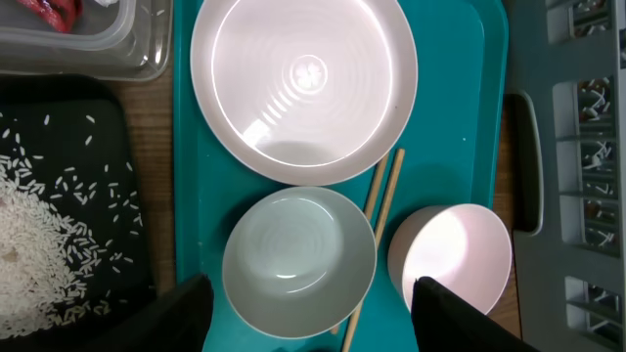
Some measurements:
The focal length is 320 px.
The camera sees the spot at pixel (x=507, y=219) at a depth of 0.356 meters.
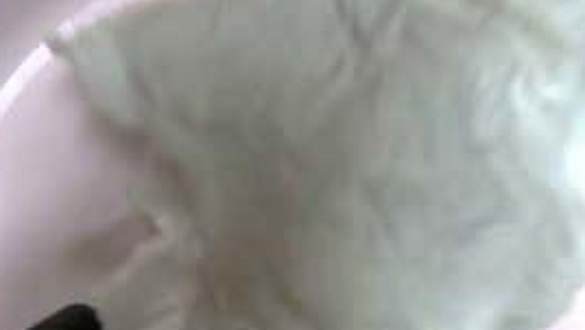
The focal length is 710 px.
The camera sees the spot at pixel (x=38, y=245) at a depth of 0.169 meters.
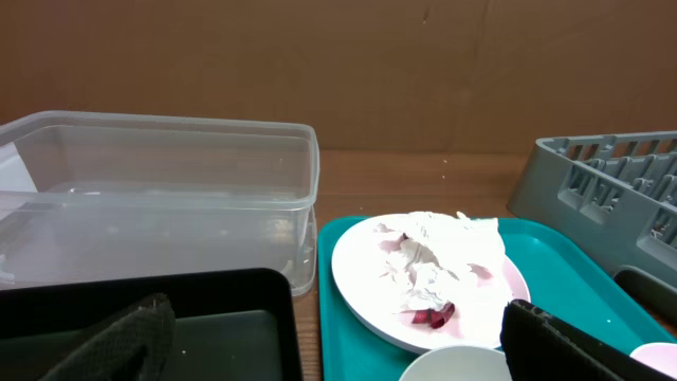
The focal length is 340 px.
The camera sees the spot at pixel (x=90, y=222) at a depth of 0.270 meters.
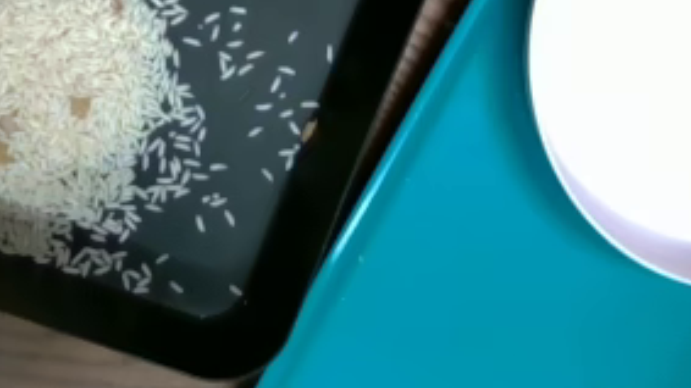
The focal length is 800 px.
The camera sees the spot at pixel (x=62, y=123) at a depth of 0.277 meters.
